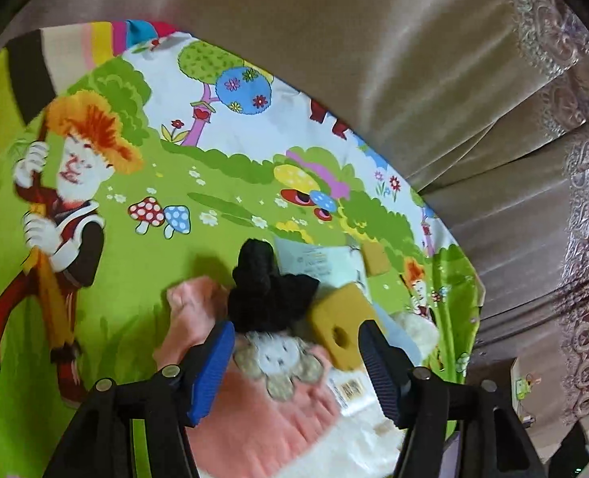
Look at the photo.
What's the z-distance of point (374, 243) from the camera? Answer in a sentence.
From the lens, point (374, 243) is about 373 millimetres away.

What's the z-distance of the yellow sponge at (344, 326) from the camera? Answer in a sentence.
From the lens, the yellow sponge at (344, 326) is about 187 millimetres away.

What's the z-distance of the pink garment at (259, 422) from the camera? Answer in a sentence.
From the lens, the pink garment at (259, 422) is about 110 millimetres away.

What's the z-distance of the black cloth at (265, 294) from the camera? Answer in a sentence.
From the lens, the black cloth at (265, 294) is about 164 millimetres away.

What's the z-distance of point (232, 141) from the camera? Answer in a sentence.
From the lens, point (232, 141) is about 328 millimetres away.

